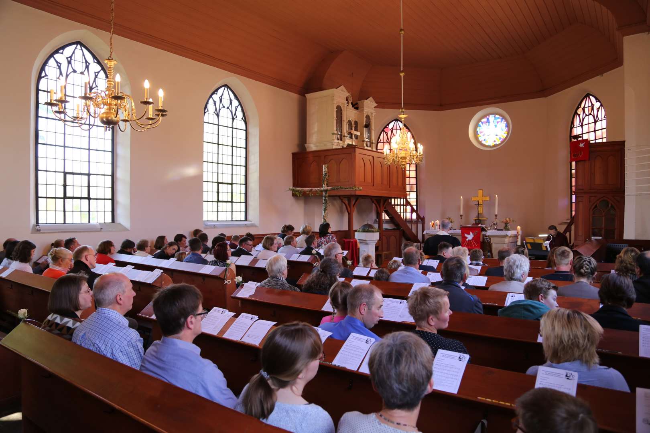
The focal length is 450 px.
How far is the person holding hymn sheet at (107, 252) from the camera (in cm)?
677.0
